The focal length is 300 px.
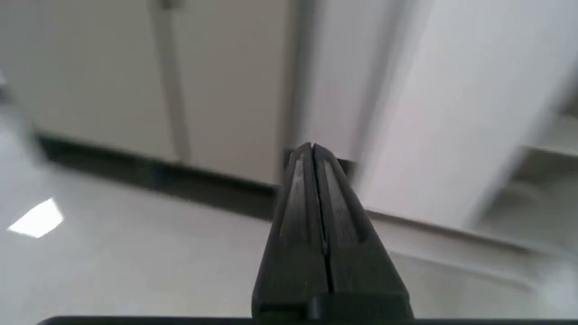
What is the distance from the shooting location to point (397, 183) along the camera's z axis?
0.620m

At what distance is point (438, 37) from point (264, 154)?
0.392 m

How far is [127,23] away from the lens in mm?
548

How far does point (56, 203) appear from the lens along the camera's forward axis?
2.574 feet

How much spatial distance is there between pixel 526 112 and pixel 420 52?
203 millimetres

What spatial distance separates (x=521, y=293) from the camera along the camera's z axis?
2.299ft

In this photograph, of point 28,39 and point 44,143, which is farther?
point 44,143

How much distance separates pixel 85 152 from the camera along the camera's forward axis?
899mm

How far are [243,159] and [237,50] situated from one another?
0.243m

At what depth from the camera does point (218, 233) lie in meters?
0.756

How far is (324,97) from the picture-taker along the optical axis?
2.711ft

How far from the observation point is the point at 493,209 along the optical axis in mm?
701

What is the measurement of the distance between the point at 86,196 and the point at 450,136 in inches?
35.40

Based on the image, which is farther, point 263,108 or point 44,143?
point 44,143

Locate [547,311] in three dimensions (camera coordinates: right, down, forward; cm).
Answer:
(59.1, 33.0, 67.3)

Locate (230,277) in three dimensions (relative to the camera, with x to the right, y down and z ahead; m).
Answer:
(-0.130, 0.251, 0.672)

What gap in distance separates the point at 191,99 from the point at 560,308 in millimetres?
950

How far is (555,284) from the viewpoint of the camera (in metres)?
0.717

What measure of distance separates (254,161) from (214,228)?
0.224m

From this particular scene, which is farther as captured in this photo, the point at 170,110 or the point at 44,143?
the point at 44,143

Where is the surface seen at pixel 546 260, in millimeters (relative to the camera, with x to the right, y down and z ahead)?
(602, 218, 686)
